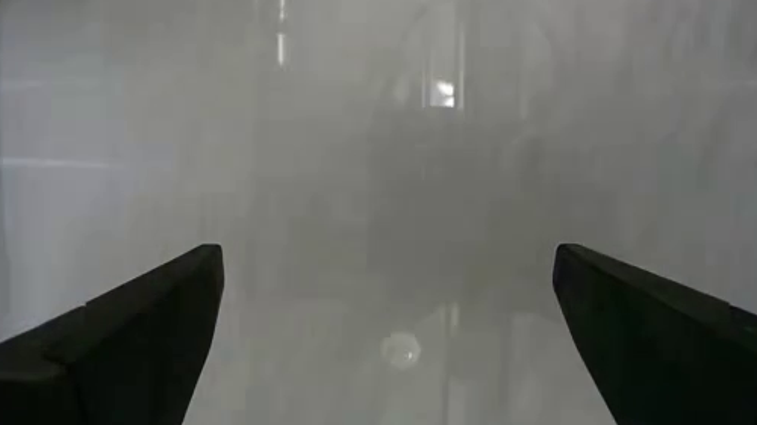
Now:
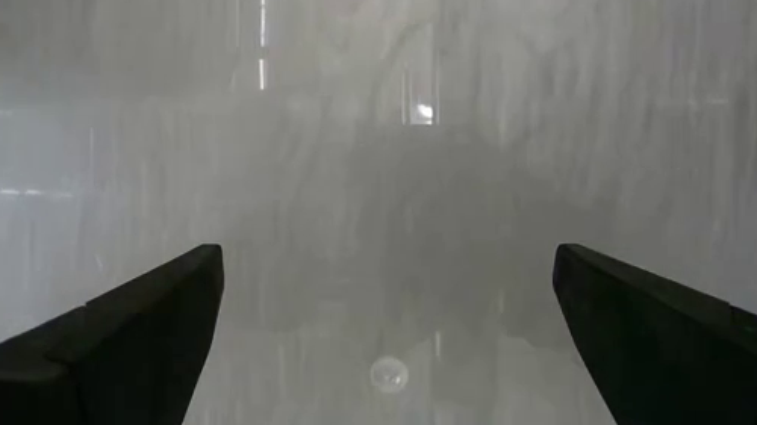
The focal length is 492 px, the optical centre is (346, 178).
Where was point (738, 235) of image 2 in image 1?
out of view
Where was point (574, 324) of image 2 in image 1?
on the gripper
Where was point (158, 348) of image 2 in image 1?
on the gripper
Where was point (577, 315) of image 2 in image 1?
on the gripper
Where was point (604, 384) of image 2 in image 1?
on the gripper
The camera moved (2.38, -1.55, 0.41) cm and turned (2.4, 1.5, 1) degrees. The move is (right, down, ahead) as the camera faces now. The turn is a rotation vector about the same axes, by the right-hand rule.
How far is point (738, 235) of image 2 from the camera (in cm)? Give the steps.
In image 1: out of view, so can't triangulate
Depth ≈ 12.8 cm
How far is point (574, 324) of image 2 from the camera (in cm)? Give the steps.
In image 1: it moves with the camera, so can't triangulate
Depth ≈ 9.9 cm
